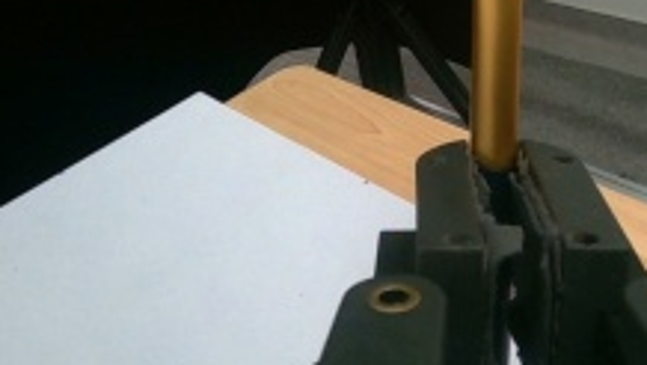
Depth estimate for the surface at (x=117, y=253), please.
43 centimetres from the camera.
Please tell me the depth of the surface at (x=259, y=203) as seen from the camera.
Approximately 44 centimetres.
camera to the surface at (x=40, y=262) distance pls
Somewhere near 44 centimetres.
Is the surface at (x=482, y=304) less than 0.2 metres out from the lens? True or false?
True.
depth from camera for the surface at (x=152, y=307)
The camera is 39 centimetres from the surface at (x=152, y=307).
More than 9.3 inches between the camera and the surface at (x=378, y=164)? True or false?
True.
